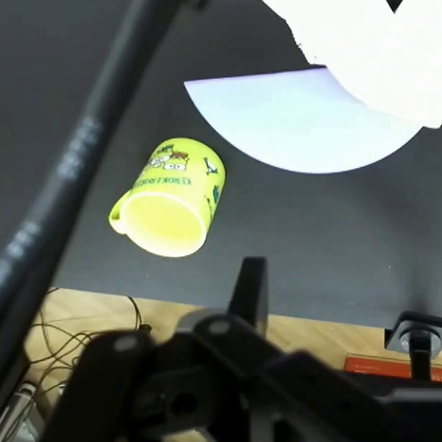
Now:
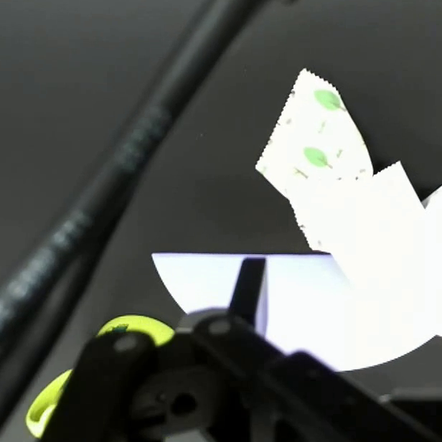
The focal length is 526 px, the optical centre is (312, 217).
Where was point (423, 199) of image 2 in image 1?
[395, 8]
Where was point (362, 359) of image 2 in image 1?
[362, 158]
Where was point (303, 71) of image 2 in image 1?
out of view
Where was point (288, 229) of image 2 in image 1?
[288, 48]
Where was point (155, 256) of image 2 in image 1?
[186, 84]
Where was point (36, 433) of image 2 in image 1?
[118, 226]
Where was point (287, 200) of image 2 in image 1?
[284, 21]
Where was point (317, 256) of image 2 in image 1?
[314, 70]
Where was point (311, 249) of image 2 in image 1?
[309, 63]
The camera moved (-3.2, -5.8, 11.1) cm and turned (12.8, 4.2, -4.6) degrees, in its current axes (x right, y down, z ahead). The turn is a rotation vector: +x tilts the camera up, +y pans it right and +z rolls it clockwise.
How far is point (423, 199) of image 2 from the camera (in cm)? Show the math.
Match in image 1: (395, 8)
Lens distortion: small
Corrected for the turn = (395, 8) rotated by (-12.8, -4.2, 4.6) degrees = (363, 141)
Parallax in x = 363 − 423 = -60 px
Pixels from centre = 363 − 312 = 51 px
Depth = (focal length × move right − pixels from centre × move ahead) ÷ parallax = (526 × (-3.2) − 51 × 11.1) ÷ (-60) = (-1683.2 − 566.1) ÷ (-60) = -2249.3 ÷ (-60) = 37.5 cm
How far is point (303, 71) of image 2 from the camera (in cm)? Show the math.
Match in image 1: out of view, so can't triangulate
Depth by eye ≈ 34.2 cm
